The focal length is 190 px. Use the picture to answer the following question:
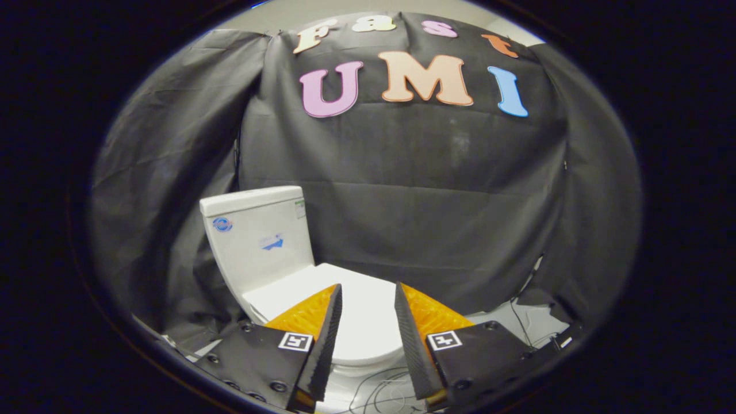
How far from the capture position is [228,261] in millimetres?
369

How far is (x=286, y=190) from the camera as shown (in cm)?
52.5

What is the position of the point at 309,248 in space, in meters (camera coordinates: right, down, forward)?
(-0.217, 0.136, 0.626)

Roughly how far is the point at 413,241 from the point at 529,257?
570mm

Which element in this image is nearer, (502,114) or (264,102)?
(502,114)

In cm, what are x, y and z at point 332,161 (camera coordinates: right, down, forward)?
(-15.3, -23.4, 69.0)

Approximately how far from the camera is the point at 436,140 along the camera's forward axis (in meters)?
0.582

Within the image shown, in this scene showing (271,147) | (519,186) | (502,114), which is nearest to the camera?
(502,114)

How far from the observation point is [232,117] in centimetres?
57.2

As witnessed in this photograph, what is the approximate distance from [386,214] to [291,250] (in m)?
0.374

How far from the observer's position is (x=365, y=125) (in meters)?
0.614

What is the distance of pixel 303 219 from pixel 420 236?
1.428ft

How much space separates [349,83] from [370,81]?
0.262 ft

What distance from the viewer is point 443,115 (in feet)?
1.765

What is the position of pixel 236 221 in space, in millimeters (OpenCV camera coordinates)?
(-342, 18, 386)

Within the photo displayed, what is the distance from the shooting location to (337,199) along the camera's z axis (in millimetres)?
731

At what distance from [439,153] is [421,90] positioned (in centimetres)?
28.1

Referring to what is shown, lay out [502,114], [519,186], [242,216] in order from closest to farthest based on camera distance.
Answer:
1. [242,216]
2. [502,114]
3. [519,186]

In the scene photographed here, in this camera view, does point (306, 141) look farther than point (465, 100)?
Yes

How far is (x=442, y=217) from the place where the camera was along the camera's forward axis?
2.212 ft

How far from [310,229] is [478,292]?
2.744 ft

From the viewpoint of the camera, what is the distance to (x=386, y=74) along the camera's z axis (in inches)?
20.15
